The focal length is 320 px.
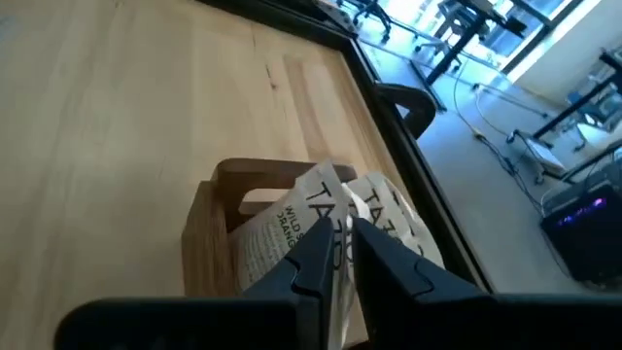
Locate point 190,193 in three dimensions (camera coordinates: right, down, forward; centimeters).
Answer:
(-7.3, 1.0, 18.4)

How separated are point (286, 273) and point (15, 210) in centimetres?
14.6

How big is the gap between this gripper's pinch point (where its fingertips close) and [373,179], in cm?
3.9

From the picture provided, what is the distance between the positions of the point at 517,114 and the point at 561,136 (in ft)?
1.67

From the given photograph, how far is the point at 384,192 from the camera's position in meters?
0.14

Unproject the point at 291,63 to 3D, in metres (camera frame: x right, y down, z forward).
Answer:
(-0.027, -0.120, 0.336)

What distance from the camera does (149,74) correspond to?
229 millimetres

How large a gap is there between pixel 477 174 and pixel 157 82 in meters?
2.55

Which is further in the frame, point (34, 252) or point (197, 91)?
point (197, 91)

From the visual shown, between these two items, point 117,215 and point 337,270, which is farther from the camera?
point 117,215

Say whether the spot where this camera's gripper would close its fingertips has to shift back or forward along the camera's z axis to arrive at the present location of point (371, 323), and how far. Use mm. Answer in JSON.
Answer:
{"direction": "back", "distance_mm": 27}

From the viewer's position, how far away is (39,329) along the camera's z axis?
118 mm

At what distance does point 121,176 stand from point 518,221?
258.6cm

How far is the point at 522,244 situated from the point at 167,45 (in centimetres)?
239.0

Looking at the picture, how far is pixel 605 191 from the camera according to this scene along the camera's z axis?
2.04m

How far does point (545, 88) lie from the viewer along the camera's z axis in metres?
3.91

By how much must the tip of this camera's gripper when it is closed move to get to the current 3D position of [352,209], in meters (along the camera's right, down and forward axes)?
(0.003, -0.006, 0.008)

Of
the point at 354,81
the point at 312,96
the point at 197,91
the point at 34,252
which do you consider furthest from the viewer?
the point at 354,81

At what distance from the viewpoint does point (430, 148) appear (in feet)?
7.57

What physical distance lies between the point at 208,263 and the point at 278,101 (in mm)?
190

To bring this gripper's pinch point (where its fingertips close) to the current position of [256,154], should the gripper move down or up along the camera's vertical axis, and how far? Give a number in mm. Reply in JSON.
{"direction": "up", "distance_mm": 34}

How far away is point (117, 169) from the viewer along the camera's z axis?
172 millimetres

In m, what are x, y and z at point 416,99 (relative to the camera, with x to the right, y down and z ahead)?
(0.108, -0.083, 0.340)

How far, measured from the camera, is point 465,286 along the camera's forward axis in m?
0.06

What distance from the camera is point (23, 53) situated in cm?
19.0

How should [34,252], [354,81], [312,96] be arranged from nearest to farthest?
[34,252]
[312,96]
[354,81]
